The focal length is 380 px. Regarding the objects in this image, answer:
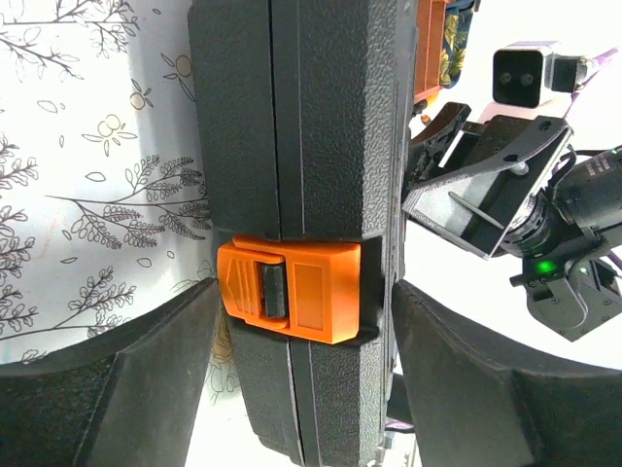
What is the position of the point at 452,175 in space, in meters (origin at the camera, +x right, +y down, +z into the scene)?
(0.083, -0.038, 0.227)

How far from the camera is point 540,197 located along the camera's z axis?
0.296 m

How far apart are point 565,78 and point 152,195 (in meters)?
0.287

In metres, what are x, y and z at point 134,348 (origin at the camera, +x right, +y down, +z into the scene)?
(-0.038, 0.024, 0.080)

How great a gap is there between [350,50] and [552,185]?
0.861 feet

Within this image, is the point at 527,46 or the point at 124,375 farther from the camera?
the point at 527,46

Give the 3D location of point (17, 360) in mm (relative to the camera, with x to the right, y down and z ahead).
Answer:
(-84, 34, 105)

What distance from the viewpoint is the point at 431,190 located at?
0.224m

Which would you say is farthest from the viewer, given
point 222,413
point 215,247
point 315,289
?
point 222,413

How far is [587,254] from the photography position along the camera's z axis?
0.307m

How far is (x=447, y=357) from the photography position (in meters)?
0.085

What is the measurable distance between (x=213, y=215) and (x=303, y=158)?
0.044 m

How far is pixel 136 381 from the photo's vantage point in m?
0.077

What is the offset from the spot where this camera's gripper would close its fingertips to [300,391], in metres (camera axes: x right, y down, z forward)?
(-0.002, 0.045, 0.006)

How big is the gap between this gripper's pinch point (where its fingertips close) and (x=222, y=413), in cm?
10.5

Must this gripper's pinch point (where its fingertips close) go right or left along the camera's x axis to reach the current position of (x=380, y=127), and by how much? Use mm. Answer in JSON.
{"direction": "right", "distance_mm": 24}

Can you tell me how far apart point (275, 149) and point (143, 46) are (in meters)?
0.060

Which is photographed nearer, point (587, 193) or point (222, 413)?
point (222, 413)

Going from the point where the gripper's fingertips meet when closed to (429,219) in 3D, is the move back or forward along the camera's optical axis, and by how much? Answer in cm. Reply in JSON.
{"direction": "forward", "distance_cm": 8.4}

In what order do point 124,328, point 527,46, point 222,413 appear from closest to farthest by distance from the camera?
1. point 124,328
2. point 222,413
3. point 527,46

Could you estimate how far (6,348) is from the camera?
10.2 centimetres

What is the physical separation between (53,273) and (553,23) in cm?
82.7

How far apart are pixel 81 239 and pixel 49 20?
61mm

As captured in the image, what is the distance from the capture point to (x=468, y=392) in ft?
0.241

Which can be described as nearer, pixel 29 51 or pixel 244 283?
pixel 29 51

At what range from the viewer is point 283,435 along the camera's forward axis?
17.5cm

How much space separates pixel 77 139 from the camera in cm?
11.2
